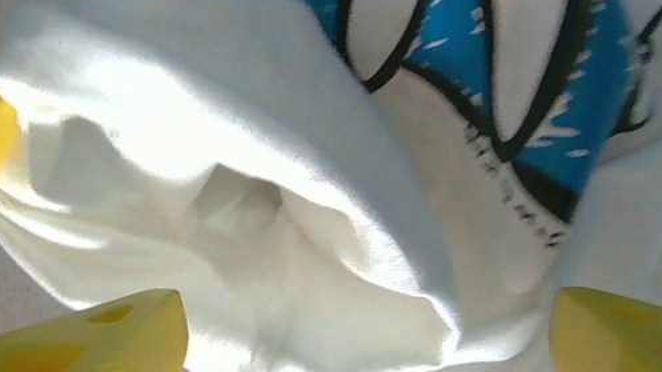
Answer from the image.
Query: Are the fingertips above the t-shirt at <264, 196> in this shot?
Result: No.
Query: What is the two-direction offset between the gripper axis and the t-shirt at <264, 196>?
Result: Left 1.4in / down 1.2in.
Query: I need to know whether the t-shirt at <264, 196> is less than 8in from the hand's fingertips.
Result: Yes.
